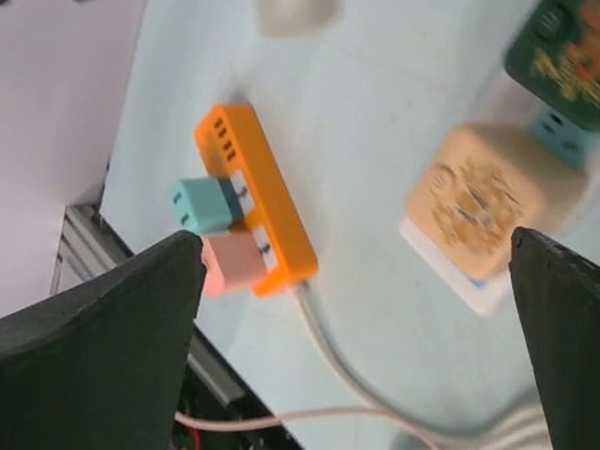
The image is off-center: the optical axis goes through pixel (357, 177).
Suppose the camera sits at the origin with axes x right, y down, z forward. Where, in m, is the plug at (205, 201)? [-0.115, 0.019, 0.434]
